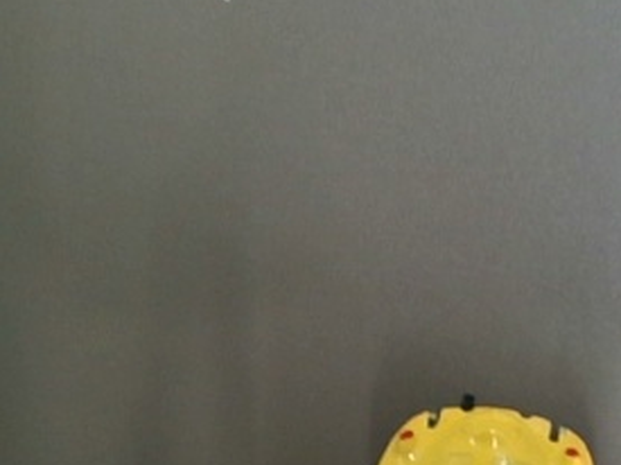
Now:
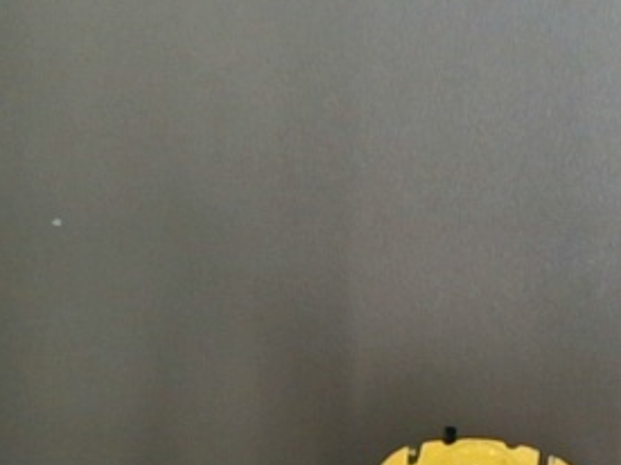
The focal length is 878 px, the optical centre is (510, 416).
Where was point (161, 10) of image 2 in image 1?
out of view
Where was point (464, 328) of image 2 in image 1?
[609, 100]
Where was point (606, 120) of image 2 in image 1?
out of view
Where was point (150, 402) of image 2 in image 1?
[299, 167]
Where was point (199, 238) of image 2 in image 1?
[356, 8]
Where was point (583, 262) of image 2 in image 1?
out of view
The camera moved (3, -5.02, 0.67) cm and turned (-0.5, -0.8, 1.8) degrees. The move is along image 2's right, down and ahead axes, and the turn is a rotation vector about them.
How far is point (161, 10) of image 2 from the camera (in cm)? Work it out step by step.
Match in image 1: out of view, so can't triangulate
Estimated depth ≈ 17.2 cm
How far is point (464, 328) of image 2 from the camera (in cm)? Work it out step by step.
Match in image 1: (609, 100)
Lens distortion: small
Without the rotation = (609, 100) rotated by (0.5, 0.8, -1.8) degrees = (612, 88)
Parallax in y = 88 - 328 = -240 px
Pixels from centre = 88 - 416 = -328 px
Depth = (focal length · move down - pixels from centre · move ahead) / parallax = (878 · (-5.02) - (-328) · 0.67) / (-240) = (-4407.56 - (-219.76)) / (-240) = -4187.8 / (-240) = 17.4 cm
